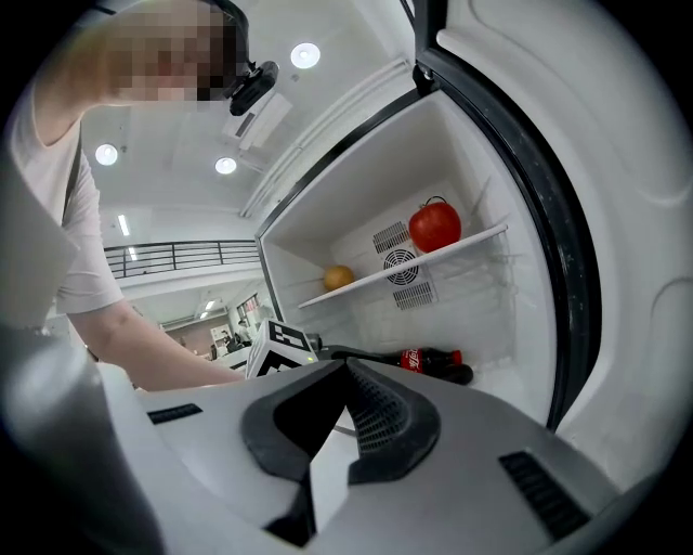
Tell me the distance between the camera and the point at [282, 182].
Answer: ~4.03 metres.
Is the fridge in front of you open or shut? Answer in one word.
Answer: Open
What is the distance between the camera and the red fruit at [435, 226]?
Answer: ~0.20 metres.
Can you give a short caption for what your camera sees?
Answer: Gripper reaching toward a small fridge
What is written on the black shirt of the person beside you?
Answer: The person's shirt is white, not black, and I can't see any writing on it.
